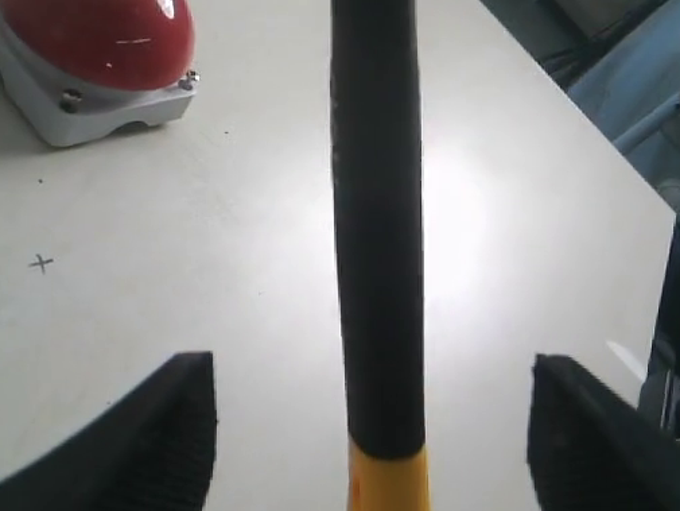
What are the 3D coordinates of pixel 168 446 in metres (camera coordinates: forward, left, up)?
(0.097, 0.024, -0.027)

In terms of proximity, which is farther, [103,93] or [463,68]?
[463,68]

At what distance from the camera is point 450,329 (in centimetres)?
42.4

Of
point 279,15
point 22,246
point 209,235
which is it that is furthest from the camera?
point 279,15

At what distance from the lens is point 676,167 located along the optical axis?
5.807 ft

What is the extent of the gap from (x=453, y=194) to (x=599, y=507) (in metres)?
0.444

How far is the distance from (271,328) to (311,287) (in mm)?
42

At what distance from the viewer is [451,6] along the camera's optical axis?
76.9 centimetres

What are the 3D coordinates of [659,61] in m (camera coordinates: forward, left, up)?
(2.025, -1.001, 0.608)

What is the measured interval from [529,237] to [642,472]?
50.0 cm

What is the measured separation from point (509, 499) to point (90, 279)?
249 millimetres

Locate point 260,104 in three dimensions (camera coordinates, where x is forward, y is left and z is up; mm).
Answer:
(436, 52, 100)

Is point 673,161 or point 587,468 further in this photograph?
point 673,161

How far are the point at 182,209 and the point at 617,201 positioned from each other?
56.2 centimetres

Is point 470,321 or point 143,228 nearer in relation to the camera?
point 143,228

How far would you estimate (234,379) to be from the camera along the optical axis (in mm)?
308

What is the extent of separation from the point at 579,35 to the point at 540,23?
279mm

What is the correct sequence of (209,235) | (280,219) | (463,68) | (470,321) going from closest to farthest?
1. (209,235)
2. (280,219)
3. (470,321)
4. (463,68)

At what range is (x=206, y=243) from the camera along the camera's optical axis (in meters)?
0.343

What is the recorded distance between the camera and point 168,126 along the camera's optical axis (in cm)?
37.3

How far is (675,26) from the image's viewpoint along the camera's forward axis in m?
2.034

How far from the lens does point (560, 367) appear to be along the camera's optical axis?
109 mm

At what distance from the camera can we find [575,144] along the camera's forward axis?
2.505 feet
